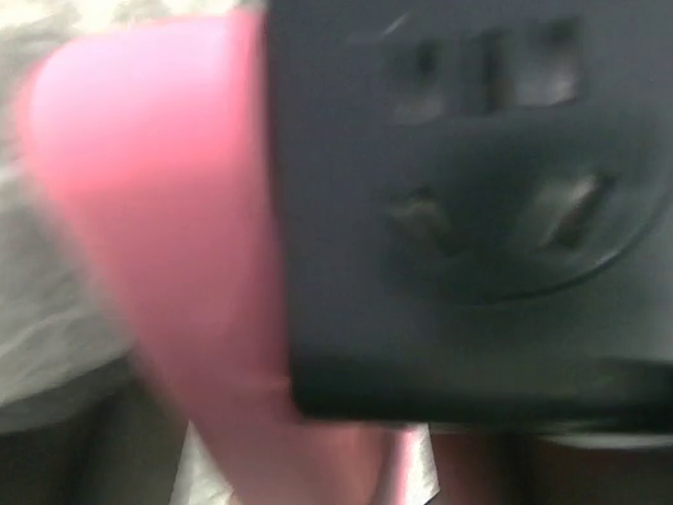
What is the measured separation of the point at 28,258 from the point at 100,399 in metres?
0.07

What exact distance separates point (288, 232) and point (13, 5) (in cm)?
10.1

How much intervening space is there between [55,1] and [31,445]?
105mm

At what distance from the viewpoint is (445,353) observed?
0.06 metres

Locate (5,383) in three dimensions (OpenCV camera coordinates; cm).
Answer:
(-8.9, 3.5, 13.0)

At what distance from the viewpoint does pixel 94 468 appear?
0.08m

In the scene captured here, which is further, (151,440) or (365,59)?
(151,440)

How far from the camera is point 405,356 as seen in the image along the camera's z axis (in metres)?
0.06

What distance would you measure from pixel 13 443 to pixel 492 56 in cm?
7.1

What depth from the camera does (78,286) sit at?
13.7cm

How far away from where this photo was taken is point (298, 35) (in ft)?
0.19

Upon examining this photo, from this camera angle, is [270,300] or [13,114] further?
[13,114]

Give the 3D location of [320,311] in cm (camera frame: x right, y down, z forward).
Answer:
(-0.2, 0.7, 6.2)

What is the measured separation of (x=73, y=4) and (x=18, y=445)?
0.351 ft

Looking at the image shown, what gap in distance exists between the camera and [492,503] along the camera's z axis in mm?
80

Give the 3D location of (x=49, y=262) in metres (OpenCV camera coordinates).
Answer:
(-0.076, 0.003, 0.131)

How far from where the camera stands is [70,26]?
121 millimetres

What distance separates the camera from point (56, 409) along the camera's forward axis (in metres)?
0.07

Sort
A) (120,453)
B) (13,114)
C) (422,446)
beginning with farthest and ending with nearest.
(422,446) → (13,114) → (120,453)

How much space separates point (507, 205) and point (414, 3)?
0.03m

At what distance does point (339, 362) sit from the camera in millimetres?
62

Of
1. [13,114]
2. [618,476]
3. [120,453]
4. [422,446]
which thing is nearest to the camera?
[618,476]

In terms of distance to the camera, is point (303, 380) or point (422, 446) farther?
point (422, 446)
